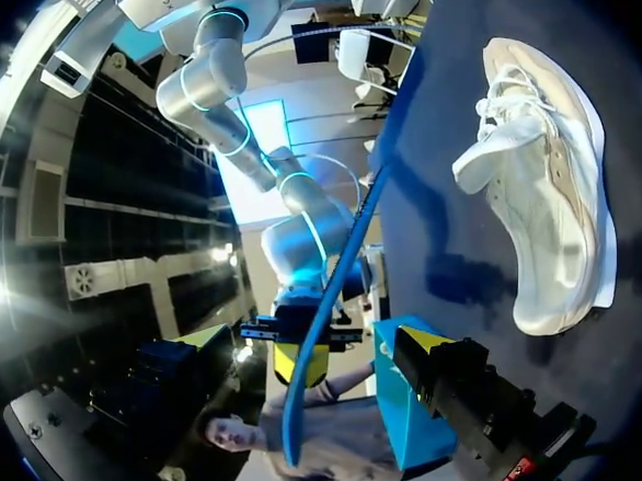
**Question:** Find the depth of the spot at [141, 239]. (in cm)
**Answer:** I'd say 325 cm.

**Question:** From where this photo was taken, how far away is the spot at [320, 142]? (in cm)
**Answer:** Around 217 cm.

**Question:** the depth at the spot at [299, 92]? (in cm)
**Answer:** Roughly 211 cm.

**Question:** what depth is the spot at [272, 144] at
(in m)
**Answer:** I'd say 1.73 m.

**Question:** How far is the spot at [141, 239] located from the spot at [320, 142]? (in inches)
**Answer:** Straight line: 138 in.

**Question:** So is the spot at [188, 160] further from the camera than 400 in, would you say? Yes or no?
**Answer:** no

